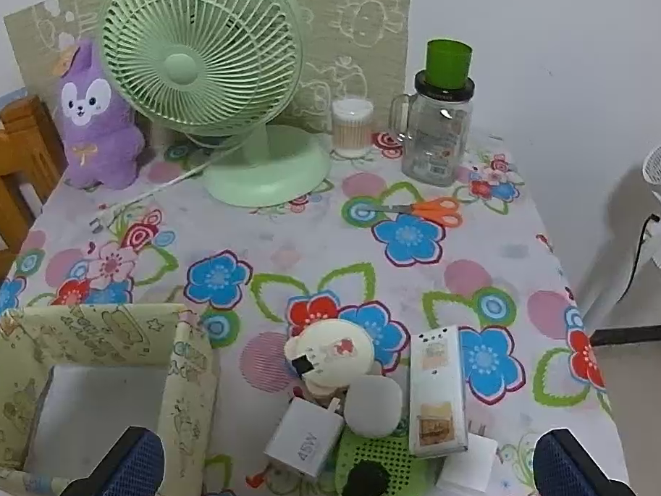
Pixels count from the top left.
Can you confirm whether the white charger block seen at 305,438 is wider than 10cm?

No.

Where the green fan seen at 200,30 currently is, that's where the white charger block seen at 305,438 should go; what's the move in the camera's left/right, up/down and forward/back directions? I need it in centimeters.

9.3 to the left, then 34.0 up, then 2.5 back

